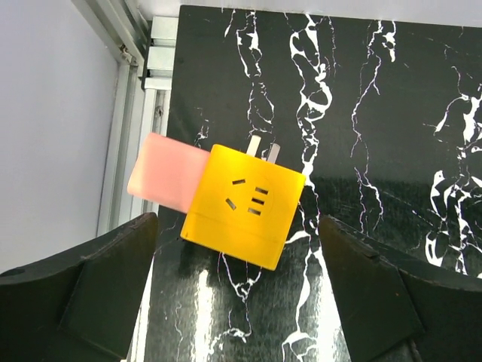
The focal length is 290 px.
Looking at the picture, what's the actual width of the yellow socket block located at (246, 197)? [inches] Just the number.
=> 2.3
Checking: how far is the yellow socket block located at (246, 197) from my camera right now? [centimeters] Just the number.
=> 17.1
